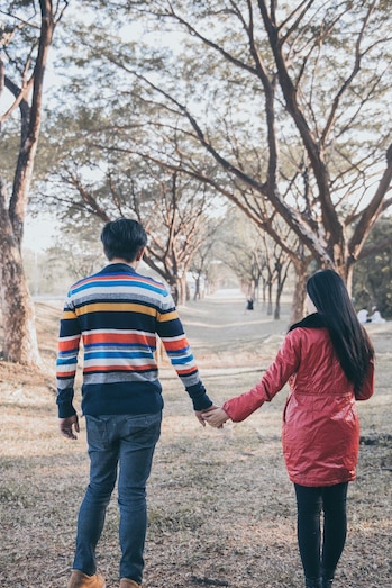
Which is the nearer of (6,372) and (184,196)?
(6,372)

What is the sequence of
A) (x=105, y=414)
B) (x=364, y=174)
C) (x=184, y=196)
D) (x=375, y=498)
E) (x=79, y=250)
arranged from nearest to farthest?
(x=105, y=414)
(x=375, y=498)
(x=364, y=174)
(x=184, y=196)
(x=79, y=250)

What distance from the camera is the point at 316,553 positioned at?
2494mm

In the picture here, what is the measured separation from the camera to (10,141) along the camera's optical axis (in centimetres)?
1239

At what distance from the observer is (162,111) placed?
13.5 meters

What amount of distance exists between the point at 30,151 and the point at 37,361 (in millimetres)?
3956

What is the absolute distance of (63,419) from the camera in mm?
2687

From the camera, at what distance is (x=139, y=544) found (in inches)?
98.0

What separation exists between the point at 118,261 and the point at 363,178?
44.6 feet

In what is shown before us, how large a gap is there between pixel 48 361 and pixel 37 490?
25.0 feet

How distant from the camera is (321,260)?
1080 centimetres

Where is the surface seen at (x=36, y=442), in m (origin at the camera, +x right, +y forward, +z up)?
(-1.84, 6.11, -1.71)

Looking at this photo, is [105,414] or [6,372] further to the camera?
[6,372]

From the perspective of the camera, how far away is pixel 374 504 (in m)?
4.00

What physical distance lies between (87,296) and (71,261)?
155 ft

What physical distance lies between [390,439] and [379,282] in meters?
23.3

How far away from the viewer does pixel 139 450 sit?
2462 mm

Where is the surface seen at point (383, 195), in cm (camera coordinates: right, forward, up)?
(340, 973, 180)

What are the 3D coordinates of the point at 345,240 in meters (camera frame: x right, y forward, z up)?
(2.97, 10.65, 1.07)

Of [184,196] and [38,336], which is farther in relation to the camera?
[184,196]

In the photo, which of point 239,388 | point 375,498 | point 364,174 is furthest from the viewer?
point 364,174

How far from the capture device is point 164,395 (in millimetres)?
9553

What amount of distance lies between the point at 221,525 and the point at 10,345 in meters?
6.84
